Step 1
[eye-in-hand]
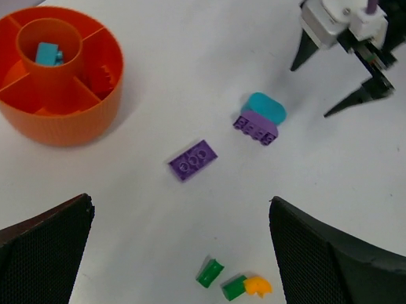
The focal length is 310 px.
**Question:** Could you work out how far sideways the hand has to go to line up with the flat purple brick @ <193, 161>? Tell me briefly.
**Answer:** 0.007 meters to the right.

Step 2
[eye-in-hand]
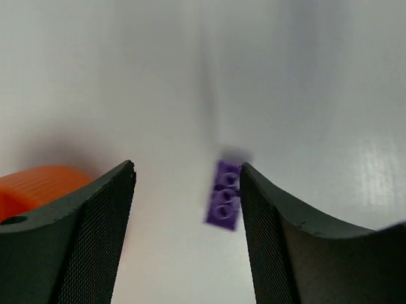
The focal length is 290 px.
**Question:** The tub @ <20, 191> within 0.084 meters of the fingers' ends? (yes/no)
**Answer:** No

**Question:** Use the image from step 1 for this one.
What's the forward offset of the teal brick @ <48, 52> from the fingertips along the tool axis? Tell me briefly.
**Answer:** Looks like 0.223 meters.

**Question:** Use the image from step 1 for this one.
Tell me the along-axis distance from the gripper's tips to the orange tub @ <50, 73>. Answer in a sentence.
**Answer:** I'd say 0.183 meters.

